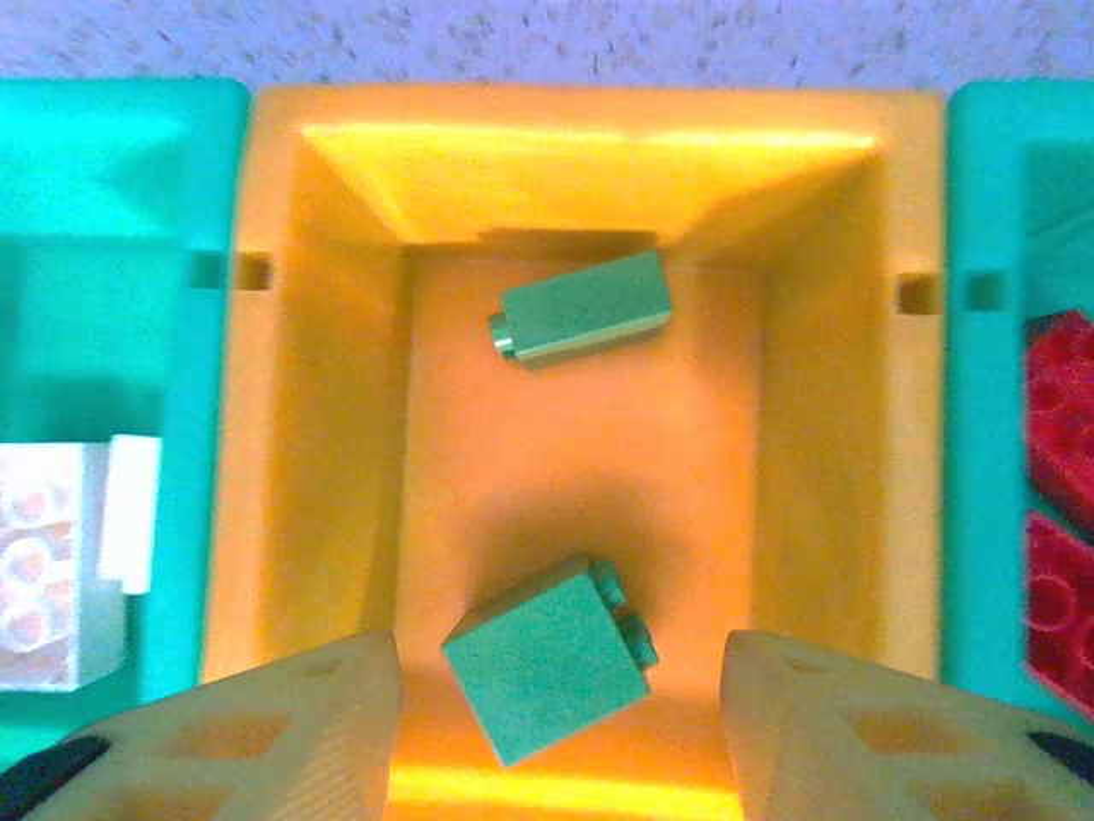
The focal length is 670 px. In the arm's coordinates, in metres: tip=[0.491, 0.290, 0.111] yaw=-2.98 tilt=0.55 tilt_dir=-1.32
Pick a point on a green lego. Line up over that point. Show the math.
Green lego: pixel (552, 657)
Spot straight below the gripper: (572, 592)
Error right in the picture ≈ -0.005 m
Error up in the picture ≈ -0.015 m
Picture right, in the arm's axes = (cos(yaw), sin(yaw)) = (cos(-2.98), sin(-2.98)) = (-0.987, -0.161)
Picture up, in the arm's axes = (-sin(yaw), cos(yaw)) = (0.161, -0.987)
Move = error right × picture right + error up × picture up = -0.005 × (-0.987, -0.161) + (-0.015) × (0.161, -0.987) = (0.003, 0.016) m
Target = tip + move = (0.491, 0.290) + (0.003, 0.016) = (0.494, 0.306) m
Distance to move = √(0.003² + 0.016²) = 0.016 m
Lined up before moving (within 0.02 m)? 0.016 < 0.02, so yes
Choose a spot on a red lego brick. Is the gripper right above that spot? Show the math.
Red lego brick: pixel (1057, 560)
Spot straight below the gripper: (572, 592)
Error right in the picture ≈ 0.115 m
Error up in the picture ≈ 0.005 m
Picture right, in the arm's axes = (cos(yaw), sin(yaw)) = (cos(-2.98), sin(-2.98)) = (-0.987, -0.161)
Picture up, in the arm's axes = (-sin(yaw), cos(yaw)) = (0.161, -0.987)
Move = error right × picture right + error up × picture up = 0.115 × (-0.987, -0.161) + 0.005 × (0.161, -0.987) = (-0.113, -0.023) m
Target = tip + move = (0.491, 0.290) + (-0.113, -0.023) = (0.378, 0.267) m
Distance to move = √((-0.113)² + (-0.023)²) = 0.115 m
Lined up (within 0.02 m)? 0.115 ≥ 0.02, so no
